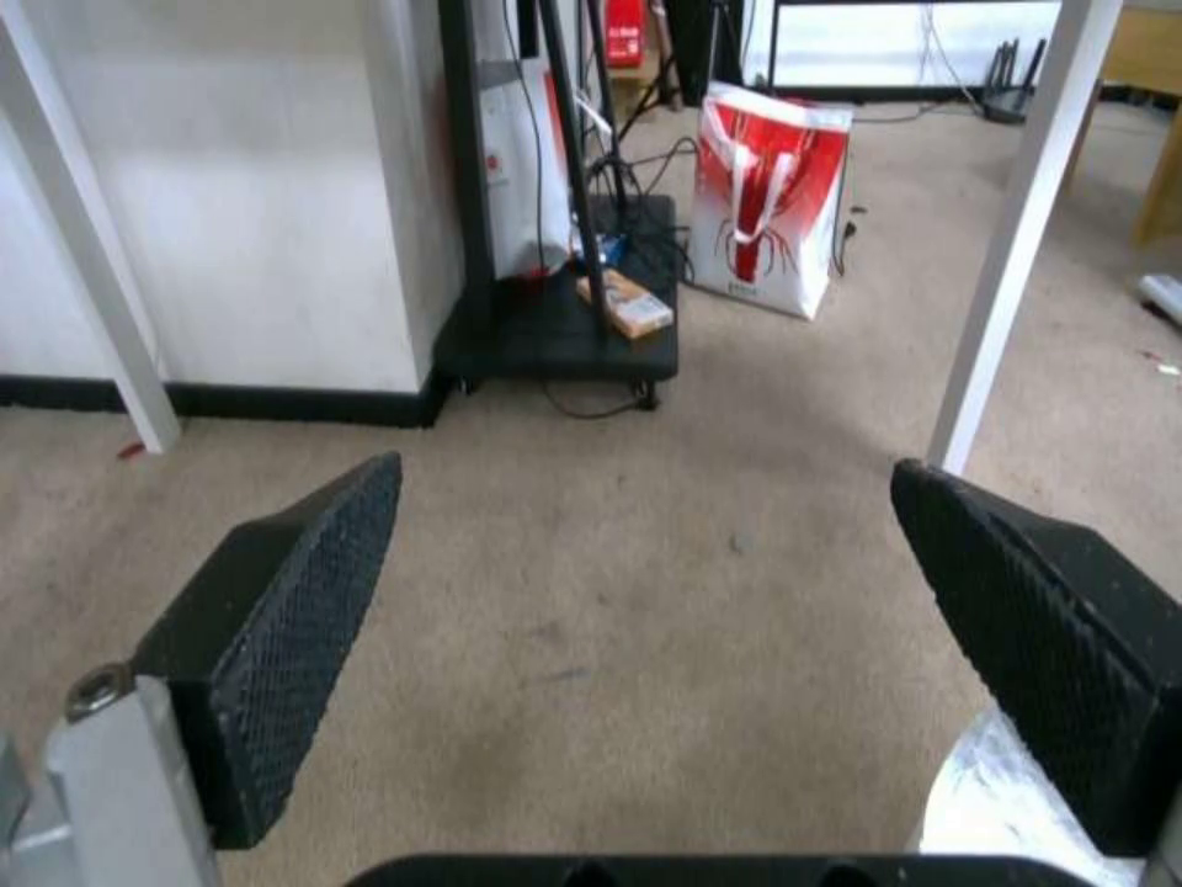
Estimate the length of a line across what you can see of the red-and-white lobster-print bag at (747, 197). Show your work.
Real span ≈ 28.0 cm
Endpoints: (695, 190), (837, 211)
Apparent span = √((837 - 695)² + (211 - 190)²) = 144 px
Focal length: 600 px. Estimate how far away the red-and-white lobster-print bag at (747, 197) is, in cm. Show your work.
Depth = focal length · real span / apparent span = 600 · 28.0 / 144 = 116.7 cm
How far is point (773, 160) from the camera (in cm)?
113.0
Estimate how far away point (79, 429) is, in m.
1.008
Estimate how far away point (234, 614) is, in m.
0.071
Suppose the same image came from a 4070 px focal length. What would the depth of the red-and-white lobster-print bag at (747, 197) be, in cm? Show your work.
Depth = focal length · real span / apparent span = 4070 · 28.0 / 144 = 791.4 cm
